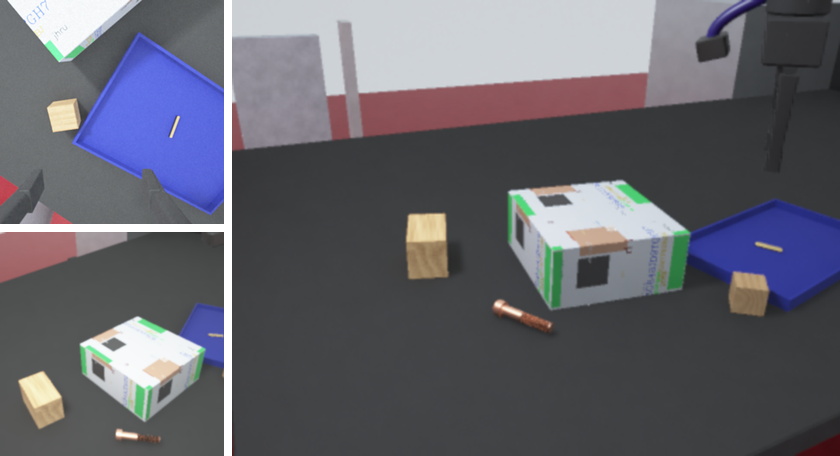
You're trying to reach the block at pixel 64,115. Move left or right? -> Left, that's it.
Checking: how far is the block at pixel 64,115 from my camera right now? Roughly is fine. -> Its depth is about 253 millimeters.
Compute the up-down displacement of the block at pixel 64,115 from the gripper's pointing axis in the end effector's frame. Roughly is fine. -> Looks like 7 millimeters up.
